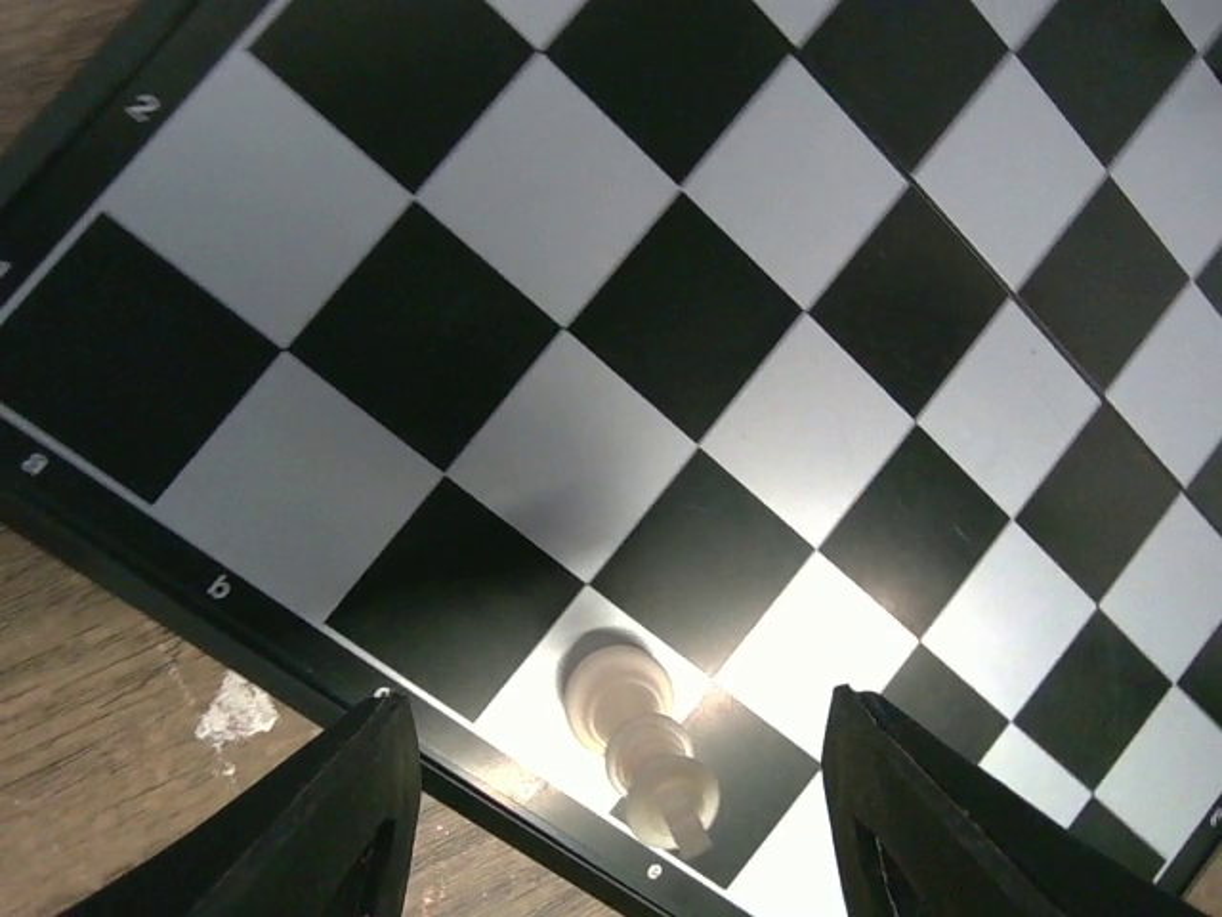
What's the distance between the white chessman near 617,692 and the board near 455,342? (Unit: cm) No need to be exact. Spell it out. six centimetres
